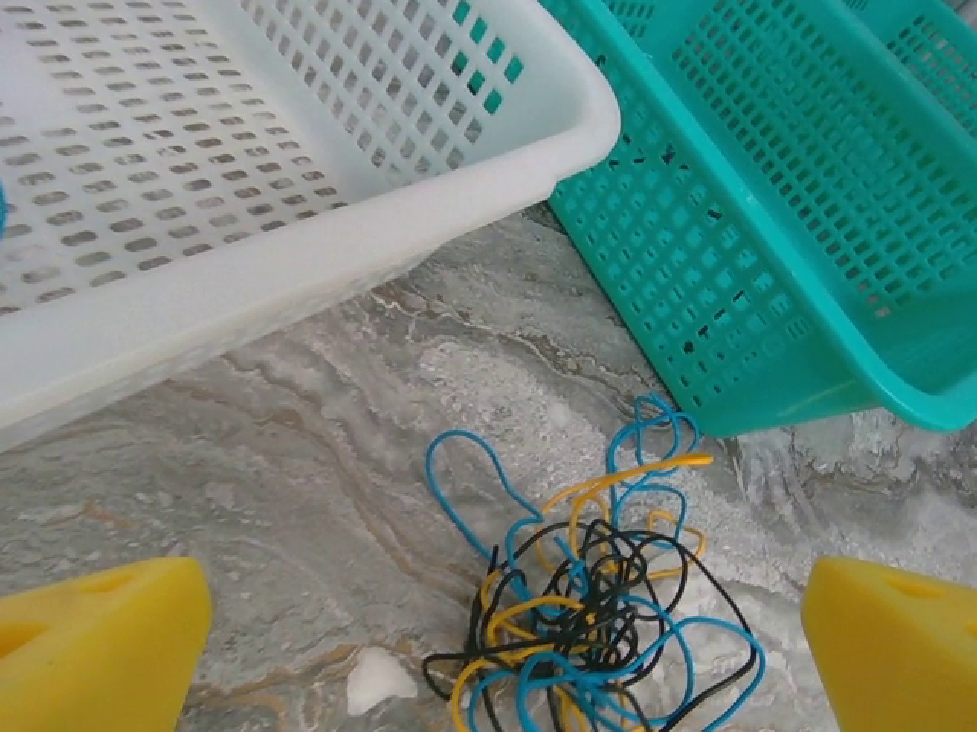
For someone looking through this camera's viewfinder, is the white basket at [307, 227] on their right or left?
A. right
B. left
B. left

From the viewpoint of someone looking back toward the camera, is the teal basket at [733, 260] on their right or left?
A. left
B. right
A. left

